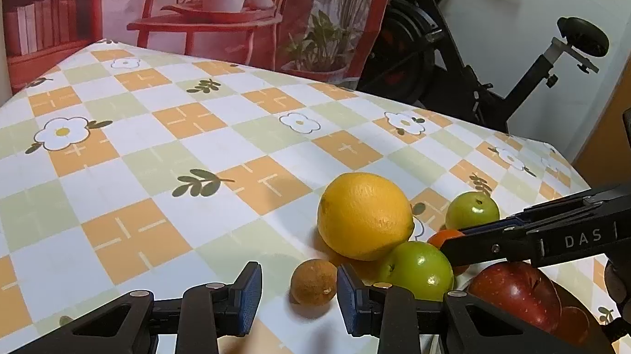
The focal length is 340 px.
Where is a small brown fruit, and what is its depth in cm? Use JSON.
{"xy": [314, 284], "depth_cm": 18.1}
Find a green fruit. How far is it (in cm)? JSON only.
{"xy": [418, 268], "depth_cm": 18.3}
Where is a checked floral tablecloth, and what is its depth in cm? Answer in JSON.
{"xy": [143, 173], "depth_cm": 24.7}
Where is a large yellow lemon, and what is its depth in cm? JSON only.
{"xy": [363, 216], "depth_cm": 20.1}
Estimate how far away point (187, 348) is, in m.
0.068
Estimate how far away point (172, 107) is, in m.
0.331
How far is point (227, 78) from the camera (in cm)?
41.8
